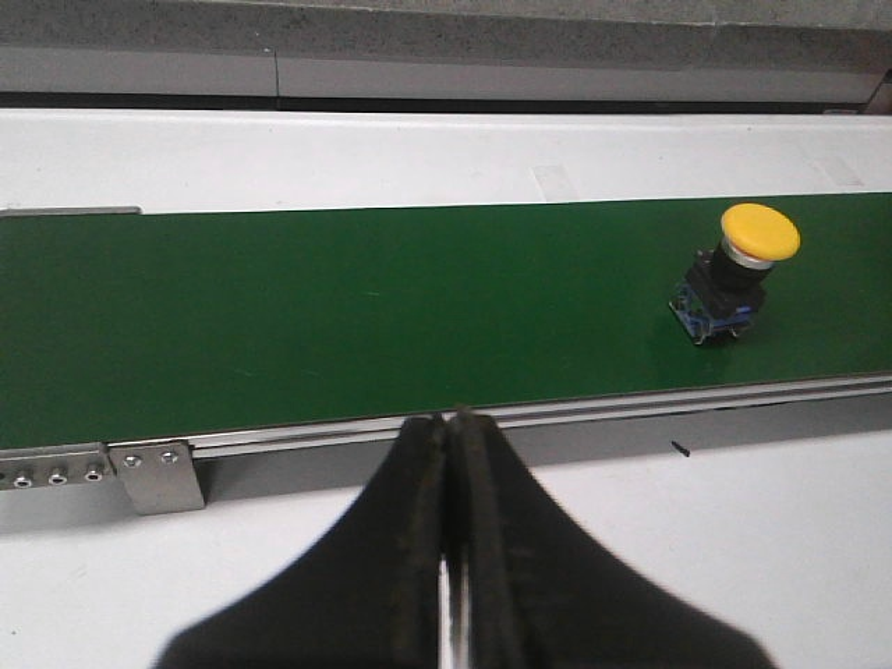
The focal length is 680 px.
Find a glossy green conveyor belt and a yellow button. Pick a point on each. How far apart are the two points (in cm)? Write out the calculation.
Glossy green conveyor belt: at (177, 324), depth ≈ 35.2 cm
Yellow button: at (760, 230), depth ≈ 34.6 cm
Offset in the image plane ≈ 29.9 cm
Depth offset = 35.2 − 34.6 = 0.6 cm
Total distance = √(offset in the image plane² + depth offset²) = √(29.9² + 0.6²) = 29.9 cm
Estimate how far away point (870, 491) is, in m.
0.414
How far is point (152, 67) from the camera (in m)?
0.544
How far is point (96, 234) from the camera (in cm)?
38.4
